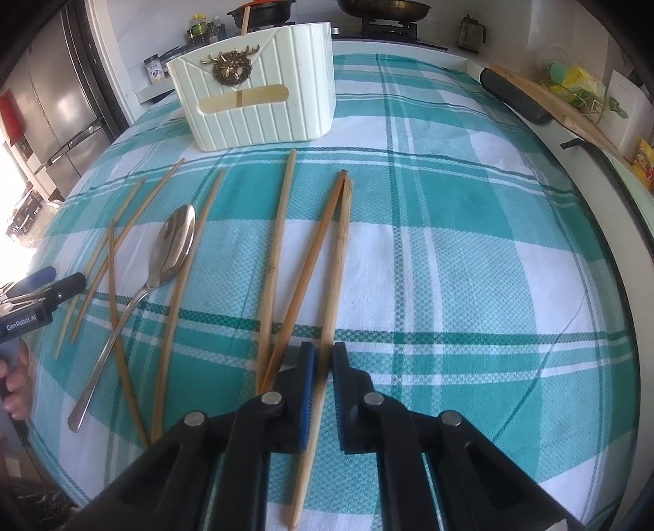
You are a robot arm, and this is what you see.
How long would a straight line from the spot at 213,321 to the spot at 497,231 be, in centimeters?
around 20.7 centimeters

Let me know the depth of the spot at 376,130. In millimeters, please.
around 228 millimeters

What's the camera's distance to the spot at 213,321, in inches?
around 5.4 inches

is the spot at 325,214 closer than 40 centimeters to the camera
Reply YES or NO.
YES

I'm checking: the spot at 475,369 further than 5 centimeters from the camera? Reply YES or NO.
YES

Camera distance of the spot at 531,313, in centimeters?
around 12.2 centimeters

